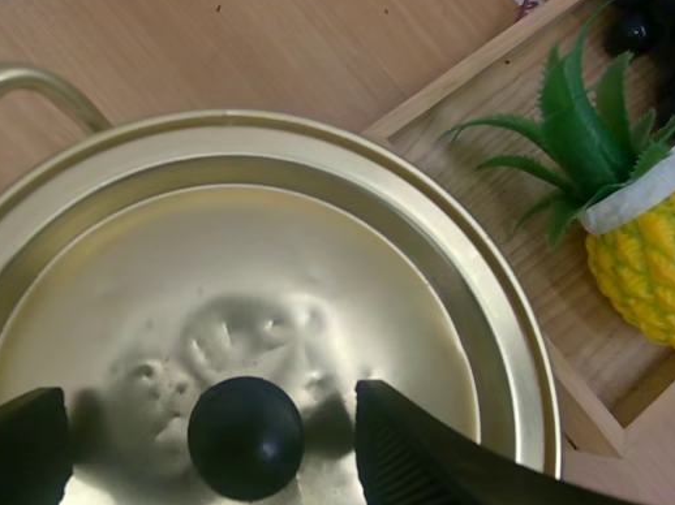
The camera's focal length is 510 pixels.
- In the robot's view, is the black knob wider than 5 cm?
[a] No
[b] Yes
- a
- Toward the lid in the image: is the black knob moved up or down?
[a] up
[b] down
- a
